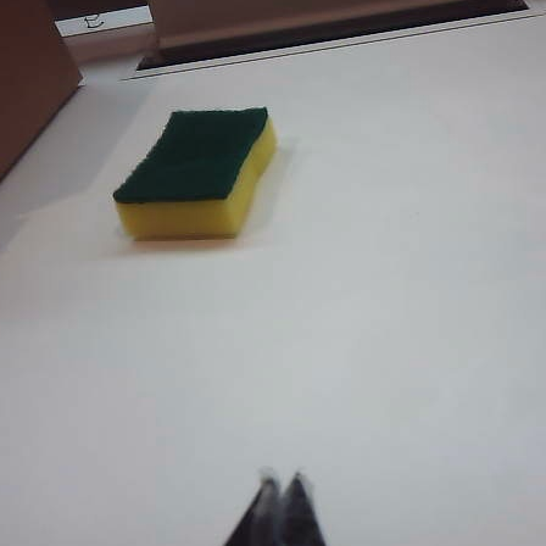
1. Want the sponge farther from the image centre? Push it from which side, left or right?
right
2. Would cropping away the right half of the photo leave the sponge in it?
yes
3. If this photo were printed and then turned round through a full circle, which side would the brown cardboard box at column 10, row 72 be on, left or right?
left
